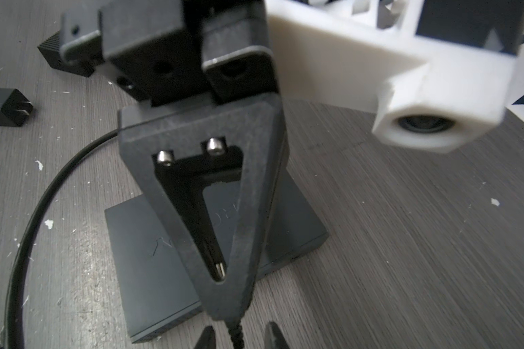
The forward distance from the fingertips along the gripper's axis to the switch at [148, 279] is 6.6 centimetres.
From the hand's current position, the switch at [148, 279] is to the left.
